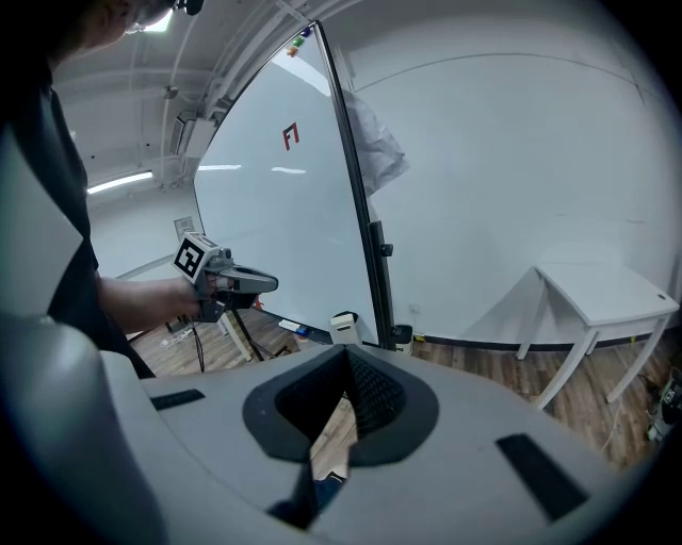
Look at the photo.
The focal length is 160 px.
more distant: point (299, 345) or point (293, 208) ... point (299, 345)
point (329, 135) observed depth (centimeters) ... 27.0
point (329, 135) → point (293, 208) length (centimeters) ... 19.3
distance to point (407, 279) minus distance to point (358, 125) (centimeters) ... 100.4
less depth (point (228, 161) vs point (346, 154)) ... point (346, 154)
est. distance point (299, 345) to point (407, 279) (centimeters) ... 124.1
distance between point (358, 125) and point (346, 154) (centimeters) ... 7.0
